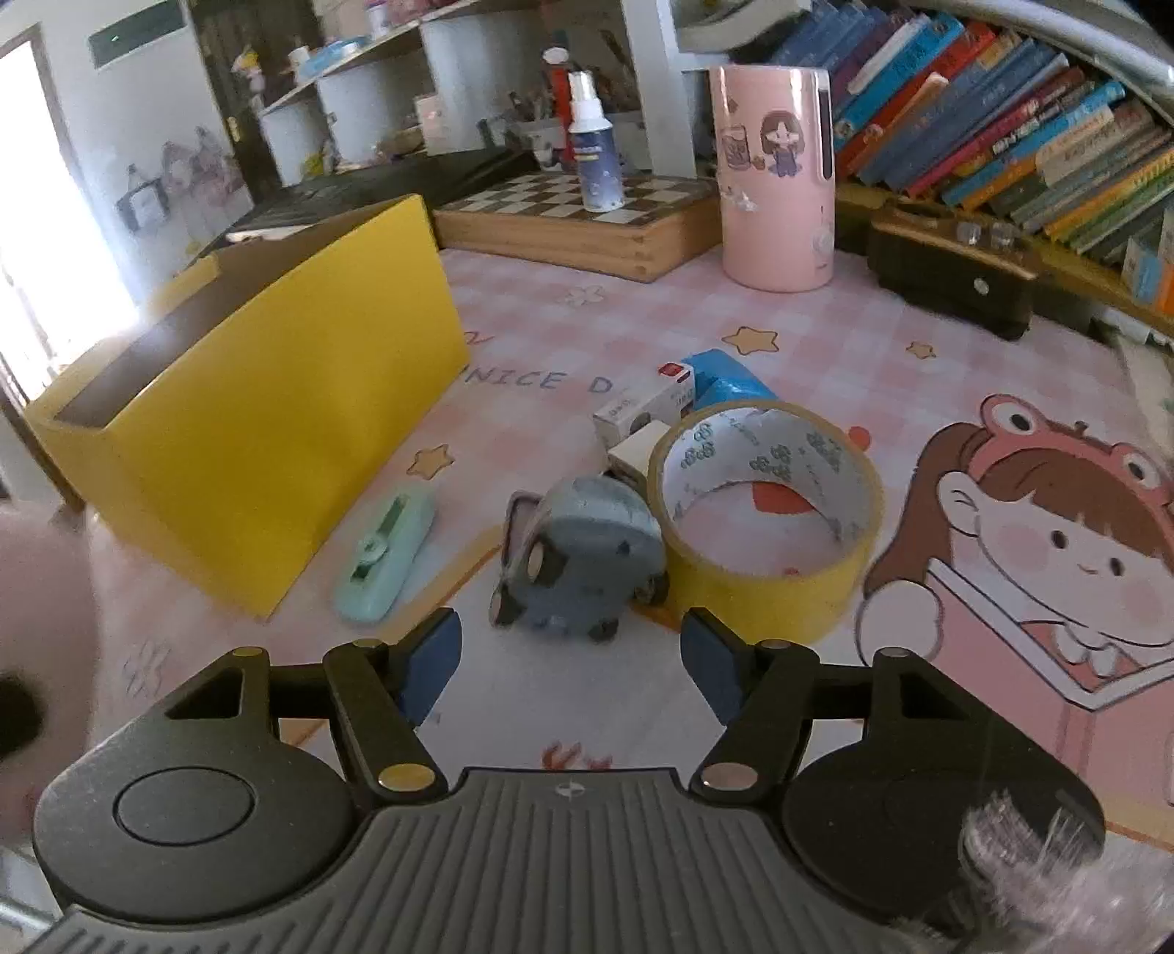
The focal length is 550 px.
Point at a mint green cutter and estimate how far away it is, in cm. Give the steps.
Location: (386, 555)
Opposite edges: (361, 539), (413, 565)
Size in the image = √((413 − 361)² + (565 − 539)²) = 58 px
Real size ≈ 2.6 cm
Distance from the camera = focal length × real size ÷ size in the image = 550 × 2.6 ÷ 58 = 24.7 cm
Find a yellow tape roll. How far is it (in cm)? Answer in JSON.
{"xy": [764, 513], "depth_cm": 22.5}
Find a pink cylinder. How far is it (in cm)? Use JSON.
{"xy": [778, 175], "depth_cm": 29.8}
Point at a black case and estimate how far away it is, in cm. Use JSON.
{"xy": [954, 271], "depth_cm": 28.5}
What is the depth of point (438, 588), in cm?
22.9
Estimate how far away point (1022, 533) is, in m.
0.183
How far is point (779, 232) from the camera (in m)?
0.328
